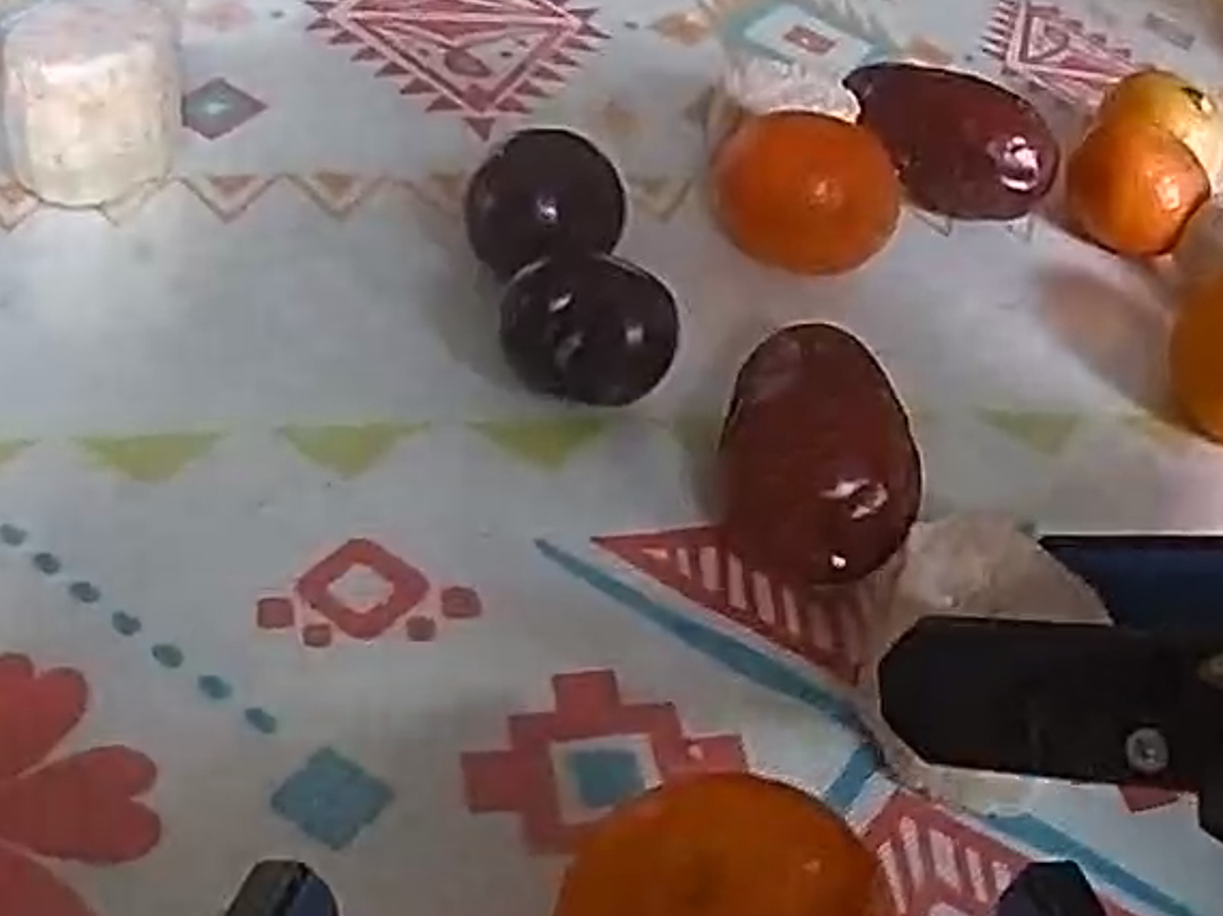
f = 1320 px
I'd like the distance from the camera to the large brown date @ (822, 475).
Answer: 18.4 cm.
Ignore everything else; how wide is the large brown date @ (822, 475)?
Answer: 2.9 cm.
